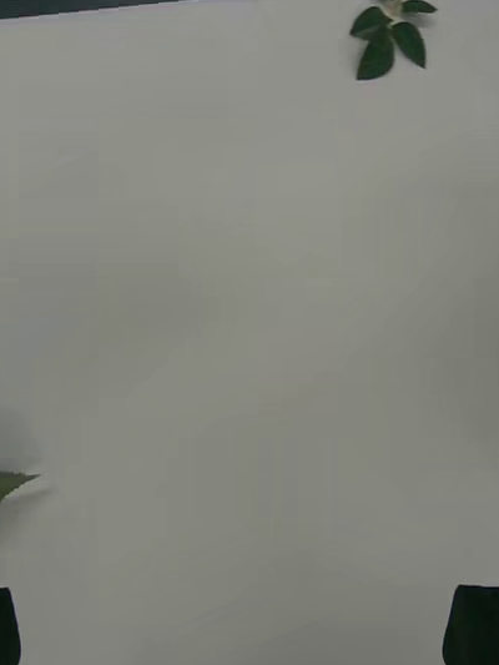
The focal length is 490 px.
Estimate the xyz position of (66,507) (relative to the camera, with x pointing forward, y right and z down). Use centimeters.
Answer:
(32.0, -12.3, 11.8)

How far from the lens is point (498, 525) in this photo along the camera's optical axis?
0.419m

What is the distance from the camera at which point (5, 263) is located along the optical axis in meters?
0.357

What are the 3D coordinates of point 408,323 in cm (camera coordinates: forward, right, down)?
(45.3, 14.5, -0.8)

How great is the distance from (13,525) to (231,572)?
5.98 inches

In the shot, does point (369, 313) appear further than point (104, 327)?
Yes

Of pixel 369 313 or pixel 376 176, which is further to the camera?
pixel 376 176

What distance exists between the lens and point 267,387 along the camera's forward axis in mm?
391

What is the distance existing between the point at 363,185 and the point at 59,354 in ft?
1.069

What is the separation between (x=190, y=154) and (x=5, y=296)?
199 millimetres

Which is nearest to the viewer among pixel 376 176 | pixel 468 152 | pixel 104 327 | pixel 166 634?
pixel 166 634

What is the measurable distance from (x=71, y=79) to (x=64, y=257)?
6.56 inches

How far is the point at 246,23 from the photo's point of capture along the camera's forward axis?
0.503 meters

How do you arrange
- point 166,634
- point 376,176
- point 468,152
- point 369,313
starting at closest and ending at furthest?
1. point 166,634
2. point 369,313
3. point 376,176
4. point 468,152

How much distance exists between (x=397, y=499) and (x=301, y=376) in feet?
0.421

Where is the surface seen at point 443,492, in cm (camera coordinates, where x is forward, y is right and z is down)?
(41.2, 16.5, 13.6)

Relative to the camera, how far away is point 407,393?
430 mm

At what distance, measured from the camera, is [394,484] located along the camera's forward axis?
40.0 centimetres

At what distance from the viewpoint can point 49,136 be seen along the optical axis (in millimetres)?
399

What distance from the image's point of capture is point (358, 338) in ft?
1.416

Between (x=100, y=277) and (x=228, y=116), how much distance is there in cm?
20.3

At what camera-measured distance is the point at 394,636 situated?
1.186 ft
